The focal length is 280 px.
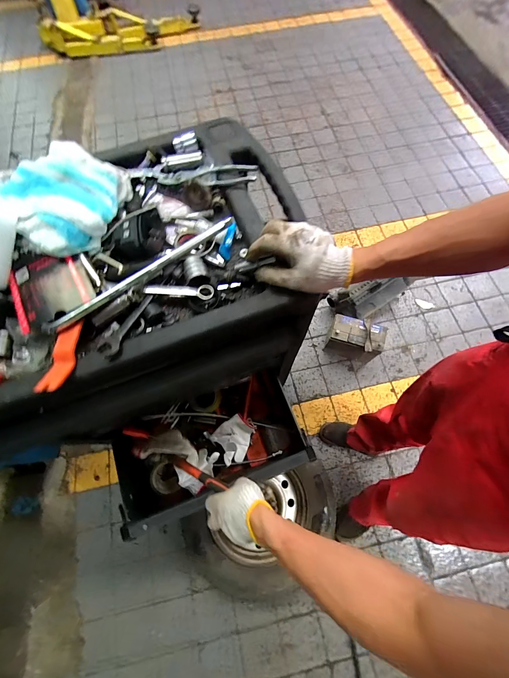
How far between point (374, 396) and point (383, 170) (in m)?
1.52

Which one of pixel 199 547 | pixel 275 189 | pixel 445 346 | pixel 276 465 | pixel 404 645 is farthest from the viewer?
pixel 445 346

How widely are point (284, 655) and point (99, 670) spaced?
683mm

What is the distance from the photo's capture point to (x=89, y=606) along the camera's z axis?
109.5 centimetres

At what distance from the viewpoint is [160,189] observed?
0.55 metres

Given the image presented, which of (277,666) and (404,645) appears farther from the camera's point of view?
(277,666)

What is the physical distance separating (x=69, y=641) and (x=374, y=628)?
1.46m

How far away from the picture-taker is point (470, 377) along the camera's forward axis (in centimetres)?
54.0

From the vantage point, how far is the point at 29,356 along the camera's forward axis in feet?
1.43

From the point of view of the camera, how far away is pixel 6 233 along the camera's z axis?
47.0cm

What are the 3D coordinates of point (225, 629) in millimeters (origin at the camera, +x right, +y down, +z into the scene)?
(-113, 1123, 1070)

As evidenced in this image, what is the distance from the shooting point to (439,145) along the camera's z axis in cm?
188.8

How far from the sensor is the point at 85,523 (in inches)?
46.87

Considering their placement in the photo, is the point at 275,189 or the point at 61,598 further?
the point at 61,598

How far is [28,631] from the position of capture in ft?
3.50

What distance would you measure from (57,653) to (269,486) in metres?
1.01

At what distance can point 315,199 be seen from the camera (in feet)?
5.81

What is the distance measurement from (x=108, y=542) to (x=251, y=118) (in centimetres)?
271.6

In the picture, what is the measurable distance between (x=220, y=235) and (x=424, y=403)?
0.63 meters

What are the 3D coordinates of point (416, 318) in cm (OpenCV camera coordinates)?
(86.1, -10.8, 147.6)

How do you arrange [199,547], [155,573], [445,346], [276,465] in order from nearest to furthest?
[276,465] < [199,547] < [155,573] < [445,346]

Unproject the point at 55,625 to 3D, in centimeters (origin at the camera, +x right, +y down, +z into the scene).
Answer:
(-78.5, 113.0, 109.3)

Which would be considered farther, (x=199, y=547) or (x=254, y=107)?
(x=254, y=107)
